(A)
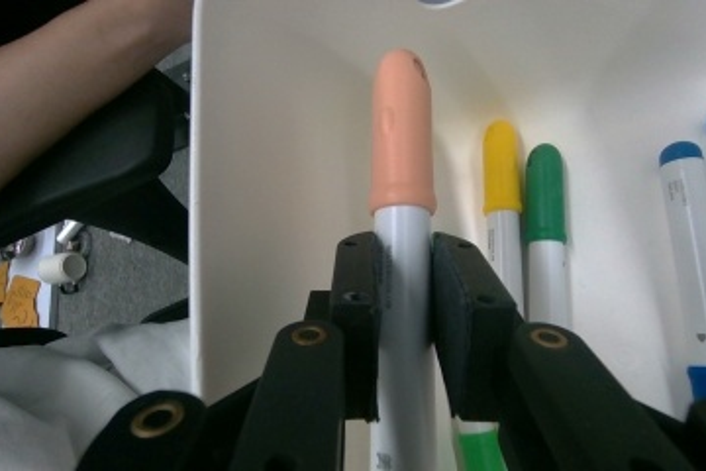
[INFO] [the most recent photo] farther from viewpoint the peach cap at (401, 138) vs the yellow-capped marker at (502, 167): the yellow-capped marker
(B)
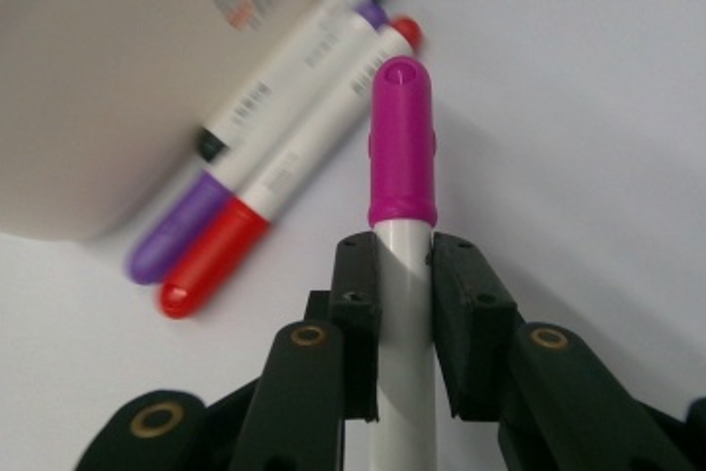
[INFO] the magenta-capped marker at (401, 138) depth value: 0.103 m
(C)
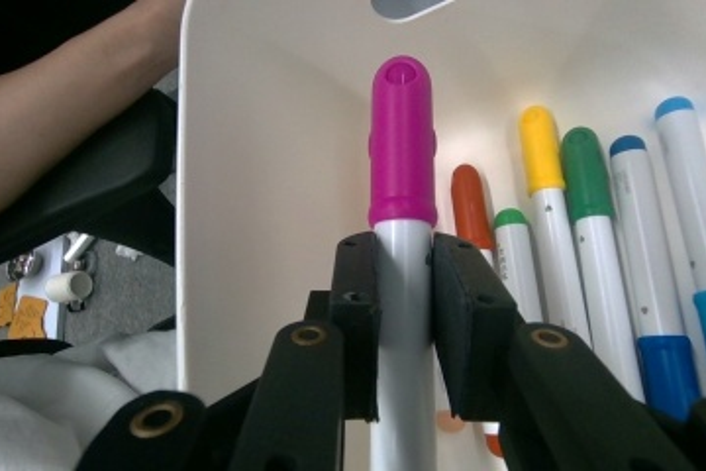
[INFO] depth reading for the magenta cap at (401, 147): 0.104 m
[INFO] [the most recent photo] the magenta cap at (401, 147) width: 0.017 m
